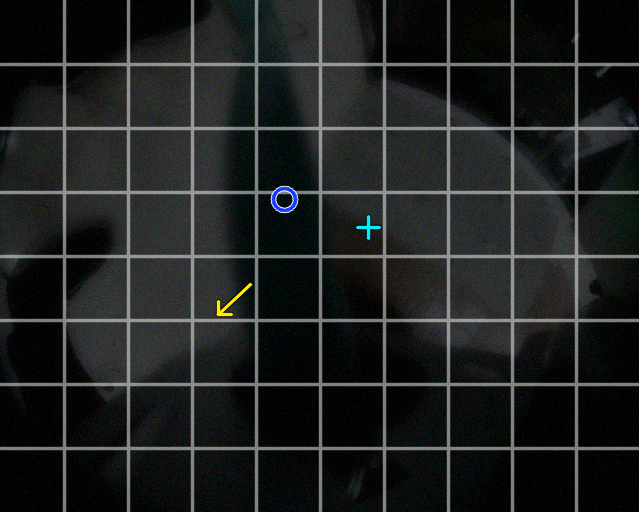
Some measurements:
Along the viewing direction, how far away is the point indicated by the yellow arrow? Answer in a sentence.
It's about 620 mm away.
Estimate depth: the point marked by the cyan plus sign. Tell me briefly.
1103 mm, roughly.
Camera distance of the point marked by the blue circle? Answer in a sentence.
It's 62 mm away.
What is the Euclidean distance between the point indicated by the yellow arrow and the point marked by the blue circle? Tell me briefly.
Just about 801 mm.
